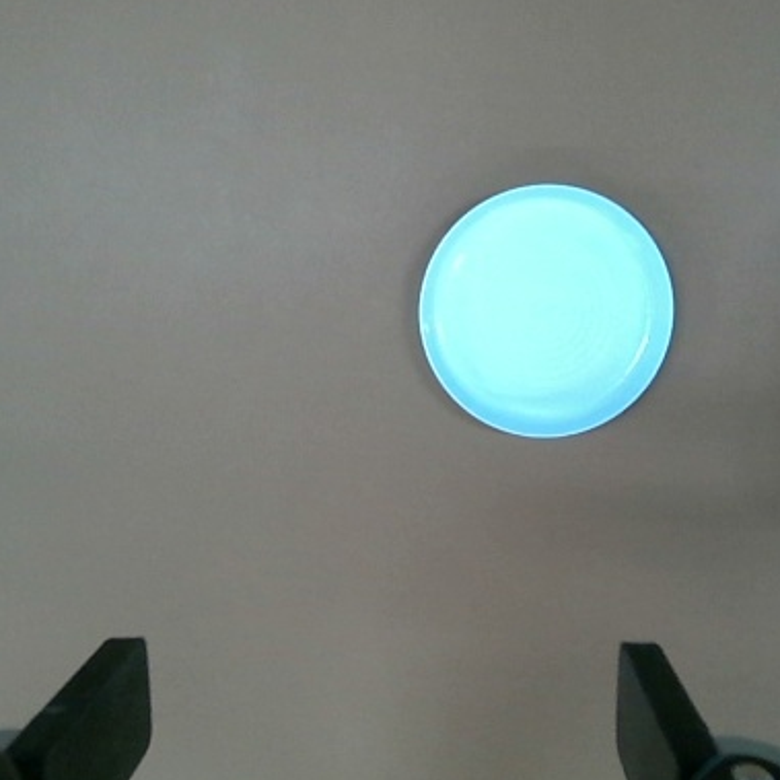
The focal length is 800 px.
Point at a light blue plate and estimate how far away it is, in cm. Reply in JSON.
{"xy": [546, 289], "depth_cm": 59.7}
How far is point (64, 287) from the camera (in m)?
0.63
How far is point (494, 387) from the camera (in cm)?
61.0
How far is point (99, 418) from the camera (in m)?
0.64
